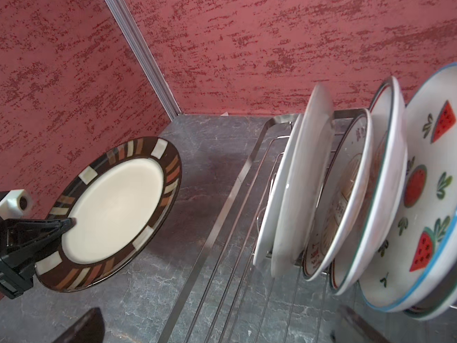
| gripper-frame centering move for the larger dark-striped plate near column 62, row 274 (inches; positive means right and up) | -6.9, -4.7 |
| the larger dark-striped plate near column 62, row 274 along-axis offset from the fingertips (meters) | 0.142 |
